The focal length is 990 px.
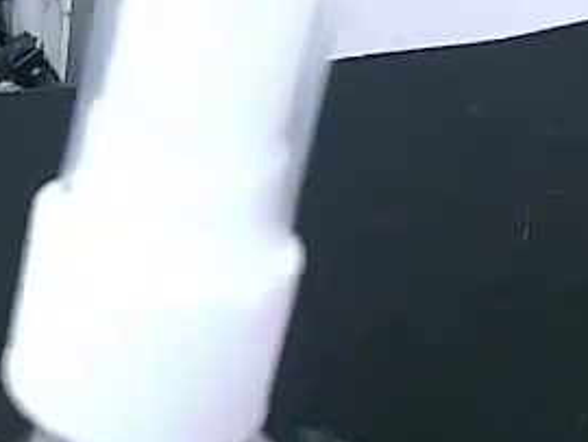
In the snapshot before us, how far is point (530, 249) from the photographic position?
30.9 centimetres

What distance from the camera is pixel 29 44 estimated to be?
147.1 centimetres

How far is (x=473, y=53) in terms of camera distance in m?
0.401

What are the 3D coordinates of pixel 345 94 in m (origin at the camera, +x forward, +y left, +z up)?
(0.365, -0.018, 0.045)

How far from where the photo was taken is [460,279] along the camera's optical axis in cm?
29.3

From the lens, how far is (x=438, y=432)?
246mm

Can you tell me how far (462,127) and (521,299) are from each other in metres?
0.085

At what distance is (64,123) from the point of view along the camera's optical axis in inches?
12.81

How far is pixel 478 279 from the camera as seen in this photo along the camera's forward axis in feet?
0.964

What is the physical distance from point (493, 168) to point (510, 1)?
0.253 meters

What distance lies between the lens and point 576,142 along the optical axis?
35.8 cm

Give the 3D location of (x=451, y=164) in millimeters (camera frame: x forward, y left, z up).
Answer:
(338, -51, 18)

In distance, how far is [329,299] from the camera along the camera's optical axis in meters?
0.276

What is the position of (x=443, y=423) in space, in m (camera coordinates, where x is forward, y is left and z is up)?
(0.248, -0.036, -0.050)
